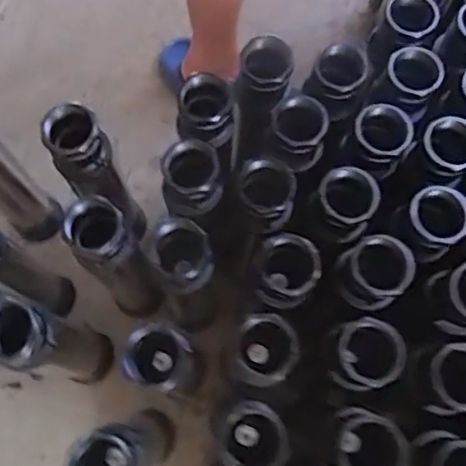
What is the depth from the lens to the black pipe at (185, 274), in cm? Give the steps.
Edge pixels: (167, 216), (199, 331)
Actual size across the view ~ 14.2 cm
Size in pixels = sqrt((199 - 167)**2 + (331 - 216)**2) = 119 px
Focal length ~ 600 px
Depth = focal length * actual size / size in pixels = 600 * 14.2 / 119 = 71.6 cm
